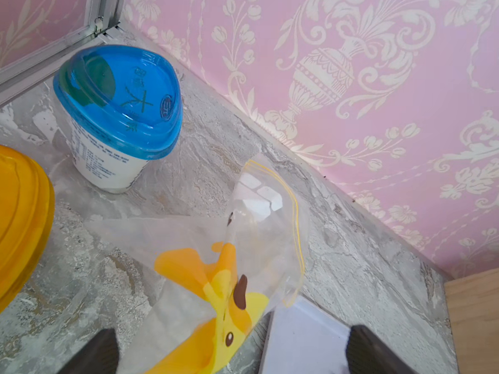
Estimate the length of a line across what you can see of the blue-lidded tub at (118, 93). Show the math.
Physical size ≈ 9.2 cm
Edges: (71, 129), (181, 99)
Size in pixels = √((181 − 71)² + (129 − 99)²) = 114 px
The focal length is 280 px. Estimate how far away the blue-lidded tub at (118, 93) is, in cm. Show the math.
Depth = focal length × physical size / size in pixels = 280 × 9.2 / 114 = 22.6 cm
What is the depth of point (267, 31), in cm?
40.3
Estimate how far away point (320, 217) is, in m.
0.44
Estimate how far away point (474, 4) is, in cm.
31.7
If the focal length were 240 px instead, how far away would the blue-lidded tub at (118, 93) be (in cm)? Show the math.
Depth = focal length × physical size / size in pixels = 240 × 9.2 / 114 = 19.4 cm
